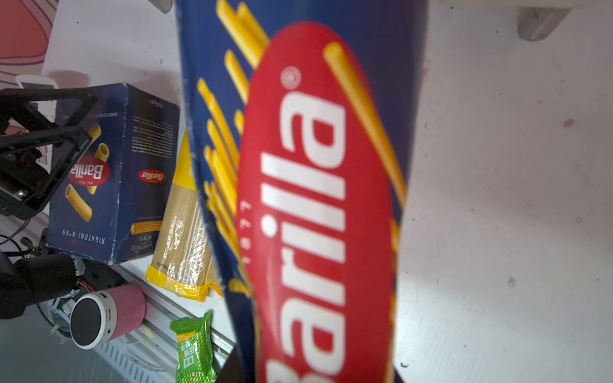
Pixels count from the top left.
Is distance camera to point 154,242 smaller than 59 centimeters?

Yes

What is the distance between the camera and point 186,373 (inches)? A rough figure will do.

12 inches or so.

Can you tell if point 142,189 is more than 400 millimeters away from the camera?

No

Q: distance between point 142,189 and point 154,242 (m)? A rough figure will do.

Straight line: 0.07 meters.

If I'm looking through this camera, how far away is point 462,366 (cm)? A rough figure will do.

Close to 23 centimeters.

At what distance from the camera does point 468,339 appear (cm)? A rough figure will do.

About 23 centimeters.

